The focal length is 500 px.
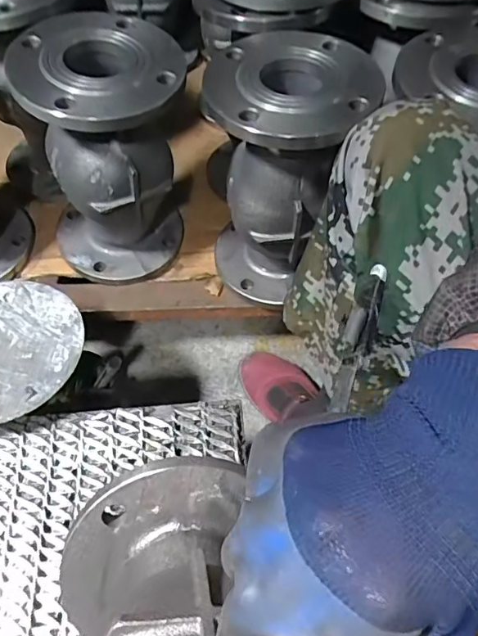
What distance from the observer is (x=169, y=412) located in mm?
516

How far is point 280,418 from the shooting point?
683 millimetres

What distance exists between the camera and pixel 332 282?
466 millimetres

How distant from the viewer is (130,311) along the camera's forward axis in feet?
2.194

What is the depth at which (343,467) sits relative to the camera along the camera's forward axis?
0.180 metres

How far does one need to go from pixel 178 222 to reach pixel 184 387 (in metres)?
0.249

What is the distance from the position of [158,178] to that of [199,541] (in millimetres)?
388

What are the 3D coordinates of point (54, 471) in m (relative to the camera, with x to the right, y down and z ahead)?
(-0.180, 0.149, 0.490)

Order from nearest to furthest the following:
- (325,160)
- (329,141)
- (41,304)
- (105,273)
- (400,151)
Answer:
(400,151) < (329,141) < (325,160) < (41,304) < (105,273)

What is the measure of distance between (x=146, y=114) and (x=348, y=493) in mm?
393

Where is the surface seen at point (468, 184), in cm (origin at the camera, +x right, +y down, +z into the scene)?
(16.9, -9.8, 36.5)

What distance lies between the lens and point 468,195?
364 millimetres

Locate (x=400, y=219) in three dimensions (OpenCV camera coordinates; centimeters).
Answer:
(12.3, -7.5, 37.8)

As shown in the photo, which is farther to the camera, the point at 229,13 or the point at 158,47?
the point at 229,13

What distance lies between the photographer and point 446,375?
0.206 m

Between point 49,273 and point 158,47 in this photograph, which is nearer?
point 158,47

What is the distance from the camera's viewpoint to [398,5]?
0.543 m

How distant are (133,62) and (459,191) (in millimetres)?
343

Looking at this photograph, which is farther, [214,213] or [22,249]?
[214,213]

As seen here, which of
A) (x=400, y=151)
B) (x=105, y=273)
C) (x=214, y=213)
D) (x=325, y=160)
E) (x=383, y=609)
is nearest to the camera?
(x=383, y=609)

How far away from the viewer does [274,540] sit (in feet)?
0.573

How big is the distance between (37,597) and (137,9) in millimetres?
839

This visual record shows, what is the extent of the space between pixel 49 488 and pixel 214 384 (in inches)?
12.68
